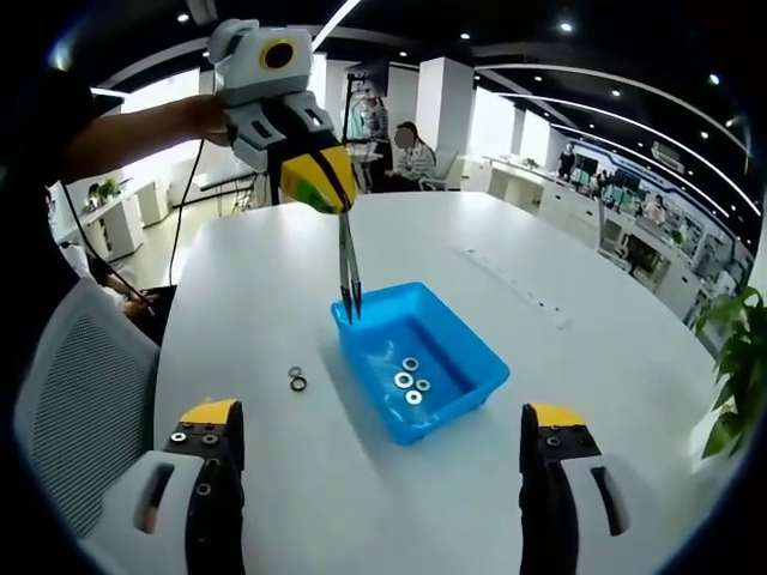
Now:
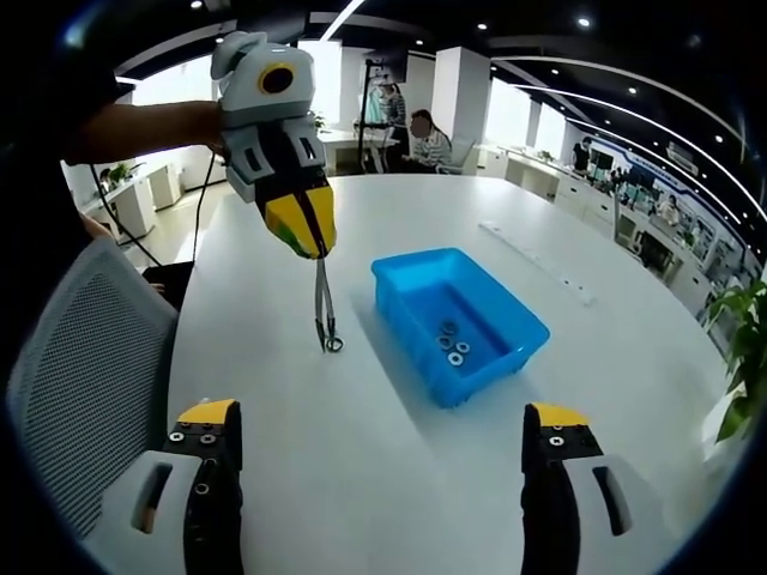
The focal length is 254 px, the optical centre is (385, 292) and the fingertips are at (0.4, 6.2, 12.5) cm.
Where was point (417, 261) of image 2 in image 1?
[379, 299]
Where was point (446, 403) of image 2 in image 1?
[403, 443]
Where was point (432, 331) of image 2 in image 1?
[391, 369]
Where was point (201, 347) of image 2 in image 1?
[184, 378]
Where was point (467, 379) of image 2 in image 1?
[425, 419]
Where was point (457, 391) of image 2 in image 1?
[414, 431]
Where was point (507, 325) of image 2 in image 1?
[469, 361]
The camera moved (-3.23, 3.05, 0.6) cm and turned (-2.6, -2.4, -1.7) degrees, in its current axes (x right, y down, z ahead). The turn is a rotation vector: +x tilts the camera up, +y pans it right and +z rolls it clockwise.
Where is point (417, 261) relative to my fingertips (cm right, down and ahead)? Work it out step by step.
In image 1: (379, 299)
Lens distortion: small
Without the rotation = (379, 299) rotated by (2.6, 2.4, 1.7) degrees = (390, 287)
Shift in x = 390 - 417 = -27 px
Pixels from centre = 390 - 385 = 5 px
Depth = (focal length * move right - pixels from centre * move ahead) / shift = (254 * (-3.23) - 5 * 0.6) / (-27) = (-820.42 - 3) / (-27) = -823.42 / (-27) = 30.5 cm
Right of the camera ~ 4.0 cm
Down from the camera ~ -3.8 cm
Offset = (right, down, depth) - fingertips = (4.0, -3.8, 30.5) - (0.4, 6.2, 12.5) = (3.6, -10.0, 18.0) cm
Between the fingers? no
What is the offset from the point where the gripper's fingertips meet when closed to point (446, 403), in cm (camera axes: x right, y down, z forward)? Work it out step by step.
In image 1: (403, 443)
Lens distortion: too large to triangulate
Estimated depth ~ 19.1 cm
Right of the camera ~ 5.1 cm
Down from the camera ~ 9.1 cm
Offset = (right, down, depth) - fingertips = (5.1, 9.1, 19.1) - (0.4, 6.2, 12.5) = (4.7, 2.9, 6.6) cm
Between the fingers? no
